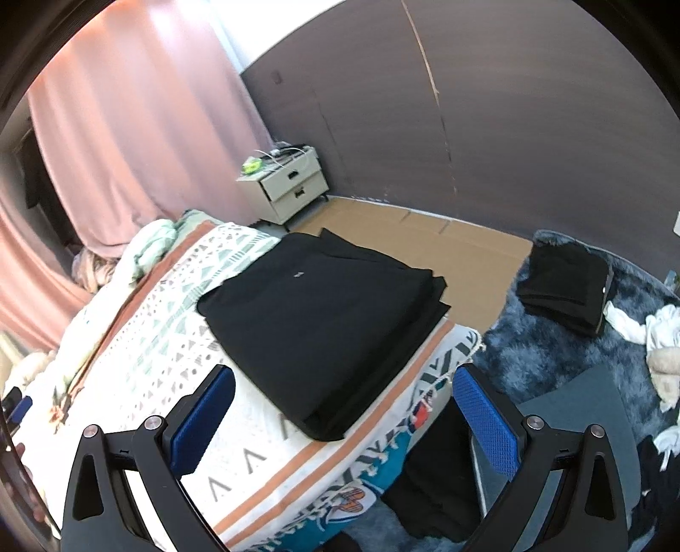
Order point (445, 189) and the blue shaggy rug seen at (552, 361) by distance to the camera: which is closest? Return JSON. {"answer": "blue shaggy rug seen at (552, 361)"}
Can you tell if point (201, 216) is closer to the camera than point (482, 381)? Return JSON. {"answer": false}
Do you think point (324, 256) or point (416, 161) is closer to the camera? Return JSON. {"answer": "point (324, 256)"}
